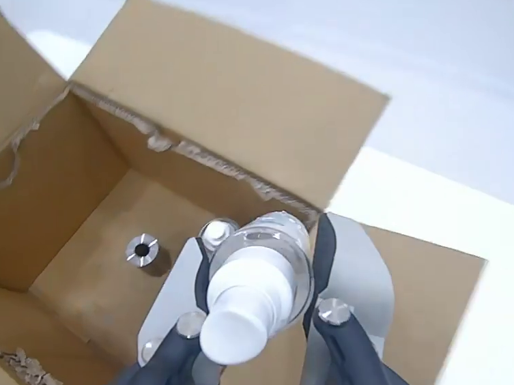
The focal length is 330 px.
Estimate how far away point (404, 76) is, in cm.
134.3
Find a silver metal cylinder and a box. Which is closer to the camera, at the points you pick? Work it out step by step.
Silver metal cylinder: at (144, 252), depth ≈ 38.8 cm
Box: at (11, 184), depth ≈ 34.3 cm
Comparison: 34.3 < 38.8
Closer: box
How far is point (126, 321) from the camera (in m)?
0.399
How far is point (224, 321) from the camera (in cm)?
7.4
